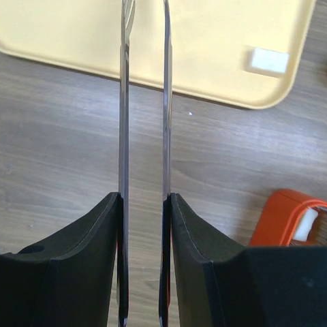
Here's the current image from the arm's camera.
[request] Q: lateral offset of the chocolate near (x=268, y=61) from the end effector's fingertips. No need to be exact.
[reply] 0.11 metres right
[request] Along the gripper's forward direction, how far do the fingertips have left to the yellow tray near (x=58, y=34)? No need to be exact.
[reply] 0.19 metres
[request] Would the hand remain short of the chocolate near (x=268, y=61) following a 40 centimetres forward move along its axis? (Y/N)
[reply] N
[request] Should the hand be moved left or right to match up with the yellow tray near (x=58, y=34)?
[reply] left
